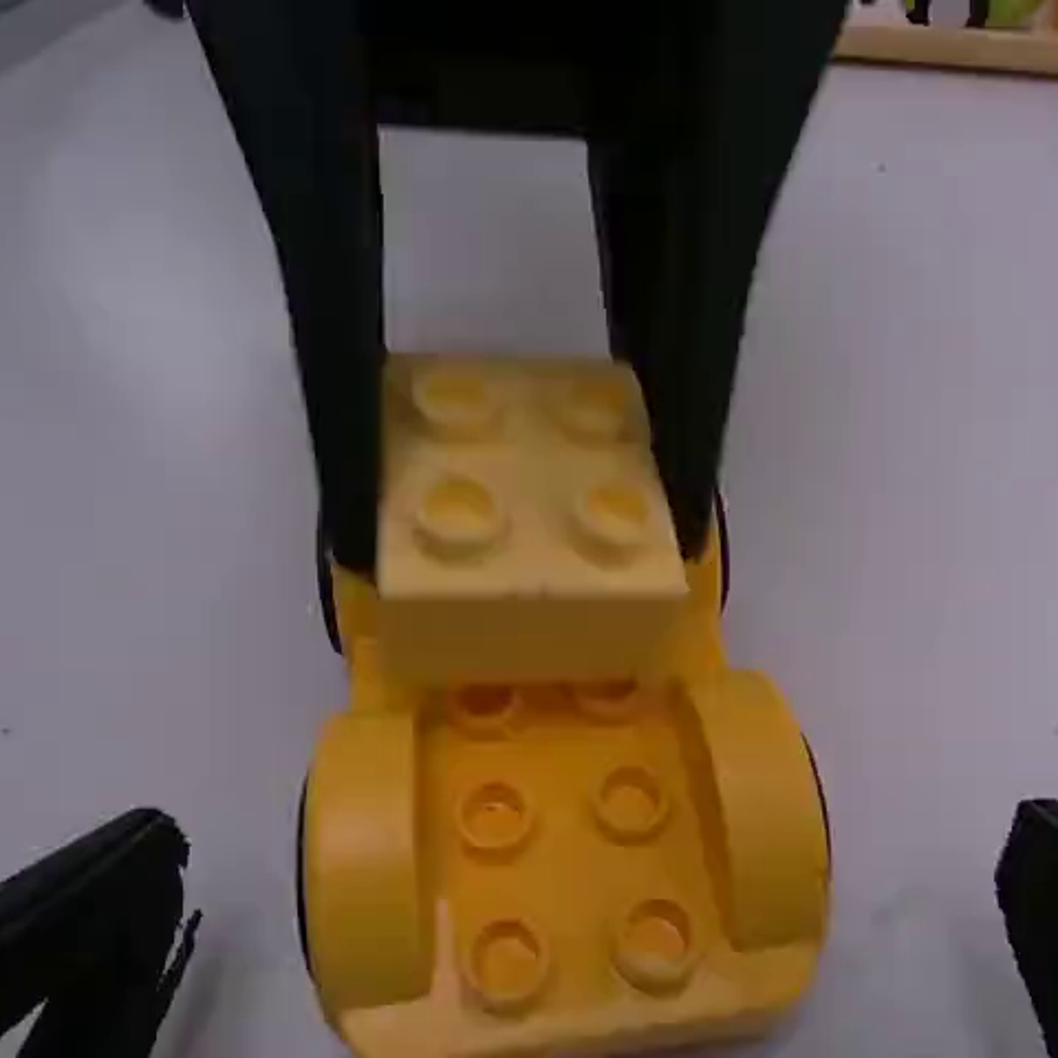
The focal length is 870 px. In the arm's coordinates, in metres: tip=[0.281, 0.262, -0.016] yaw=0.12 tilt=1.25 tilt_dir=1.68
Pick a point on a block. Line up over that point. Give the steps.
Block: pixel (525, 532)
Where the gripper would land: (596, 870)
Error right in the image: about -0.009 m
Error up in the image: about 0.023 m
Image right, in the arm's axes = (cos(yaw), sin(yaw)) = (cos(0.12), sin(0.12)) = (0.993, 0.120)
Image up, in the arm's axes = (-sin(yaw), cos(yaw)) = (-0.120, 0.993)
Move = error right * image right + error up * image up = -0.009 * (0.993, 0.120) + 0.023 * (-0.120, 0.993) = (-0.012, 0.022) m
Goal = tip + move = (0.281, 0.262) + (-0.012, 0.022) = (0.269, 0.284) m
Length of the move = sqrt((-0.012)^2 + 0.022^2) = 0.025 m
Already lined up (within 0.02 m)? 0.025 >= 0.02, so no
